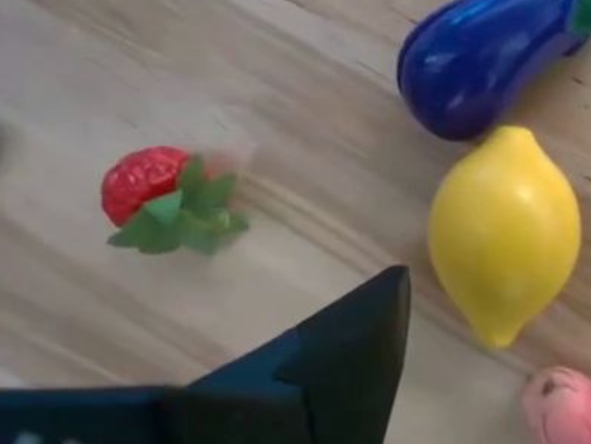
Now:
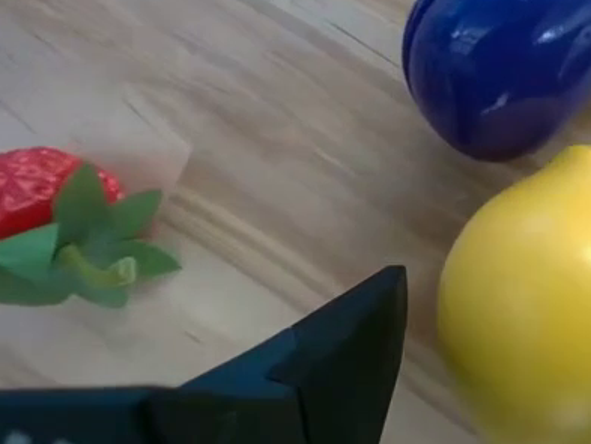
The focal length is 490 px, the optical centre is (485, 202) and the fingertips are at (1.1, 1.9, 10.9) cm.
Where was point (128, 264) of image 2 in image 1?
[224, 215]
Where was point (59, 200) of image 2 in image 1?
[180, 177]
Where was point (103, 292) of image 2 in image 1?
[201, 242]
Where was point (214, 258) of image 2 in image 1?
[272, 220]
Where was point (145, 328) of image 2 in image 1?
[225, 272]
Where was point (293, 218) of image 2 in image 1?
[326, 189]
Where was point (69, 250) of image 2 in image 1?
[184, 211]
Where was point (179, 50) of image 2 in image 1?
[249, 80]
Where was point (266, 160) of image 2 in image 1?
[309, 150]
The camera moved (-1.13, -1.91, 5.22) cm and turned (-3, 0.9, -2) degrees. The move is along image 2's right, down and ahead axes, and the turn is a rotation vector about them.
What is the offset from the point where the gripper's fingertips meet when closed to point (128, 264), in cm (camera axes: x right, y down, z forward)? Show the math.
Same point in image 1: (224, 215)
Lens distortion: small
Corrected for the turn = (224, 215) rotated by (3, -0.9, 2) degrees = (214, 180)
Disparity in x = 214 − 128 = 86 px
Pixels from centre = 214 − 485 = -271 px
Depth = (focal length × move right − pixels from centre × move ahead) / disparity = (490 × (-1.13) − (-271) × 5.22) / 86 = (-553.7 − (-1414.62)) / 86 = 860.92 / 86 = 10.0 cm
Right of the camera = (x − centre x) × depth / focal length = (128 − 485) × 10.0 / 490 = -7.3 cm
Down from the camera = (y − centre y) × depth / focal length = (264 − 202) × 10.0 / 490 = 1.3 cm
Offset = (right, down, depth) − fingertips = (-7.3, 1.3, 10.0) − (1.1, 1.9, 10.9) = (-8.4, -0.6, -0.9) cm
Between the fingers? no
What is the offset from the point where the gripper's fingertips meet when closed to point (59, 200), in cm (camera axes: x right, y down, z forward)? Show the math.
Same point in image 1: (180, 177)
Lens distortion: small
Corrected for the turn = (180, 177) rotated by (3, -0.9, 2) degrees = (169, 140)
Disparity in x = 169 − 59 = 110 px
Pixels from centre = 169 − 485 = -316 px
Depth = (focal length × move right − pixels from centre × move ahead) / disparity = (490 × (-1.13) − (-316) × 5.22) / 110 = (-553.7 − (-1649.52)) / 110 = 1095.82 / 110 = 10.0 cm
Right of the camera = (x − centre x) × depth / focal length = (59 − 485) × 10.0 / 490 = -8.7 cm
Down from the camera = (y − centre y) × depth / focal length = (200 − 202) × 10.0 / 490 = 0.0 cm
Offset = (right, down, depth) − fingertips = (-8.7, 0.0, 10.0) − (1.1, 1.9, 10.9) = (-9.8, -1.9, -0.9) cm
Between the fingers? no
